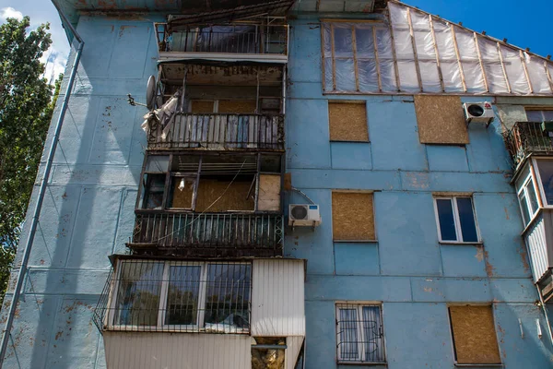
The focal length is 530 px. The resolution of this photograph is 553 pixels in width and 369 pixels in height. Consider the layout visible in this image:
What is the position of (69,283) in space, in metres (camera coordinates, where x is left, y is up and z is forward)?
(4.60, -2.20, 11.89)

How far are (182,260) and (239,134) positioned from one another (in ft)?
11.5

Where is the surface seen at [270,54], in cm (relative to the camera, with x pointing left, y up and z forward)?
(16, 341, 1408)

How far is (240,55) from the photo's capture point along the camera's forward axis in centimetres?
1408

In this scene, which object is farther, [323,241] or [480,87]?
[480,87]

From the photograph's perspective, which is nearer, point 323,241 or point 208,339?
point 208,339

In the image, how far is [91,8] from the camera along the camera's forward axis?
15977mm

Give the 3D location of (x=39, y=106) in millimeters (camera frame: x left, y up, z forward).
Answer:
(8195, 2689, 18453)

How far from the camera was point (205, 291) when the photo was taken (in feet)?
35.1

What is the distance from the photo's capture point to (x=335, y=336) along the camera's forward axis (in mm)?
11383

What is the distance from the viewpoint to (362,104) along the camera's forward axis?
14641 millimetres

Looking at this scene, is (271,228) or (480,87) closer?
(271,228)

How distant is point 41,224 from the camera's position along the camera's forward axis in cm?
1255

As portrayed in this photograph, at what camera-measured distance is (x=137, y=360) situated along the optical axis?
10.1m

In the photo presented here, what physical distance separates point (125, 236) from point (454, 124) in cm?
886

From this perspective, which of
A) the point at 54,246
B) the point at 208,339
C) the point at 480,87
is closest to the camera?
the point at 208,339

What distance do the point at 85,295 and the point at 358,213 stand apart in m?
6.56

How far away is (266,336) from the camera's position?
1026 cm

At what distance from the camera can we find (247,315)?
34.4 ft

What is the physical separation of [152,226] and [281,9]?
7.25 m

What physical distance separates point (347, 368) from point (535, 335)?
4.11 meters

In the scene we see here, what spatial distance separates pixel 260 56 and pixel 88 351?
824 cm

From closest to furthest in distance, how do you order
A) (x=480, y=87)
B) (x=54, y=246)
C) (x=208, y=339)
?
(x=208, y=339)
(x=54, y=246)
(x=480, y=87)
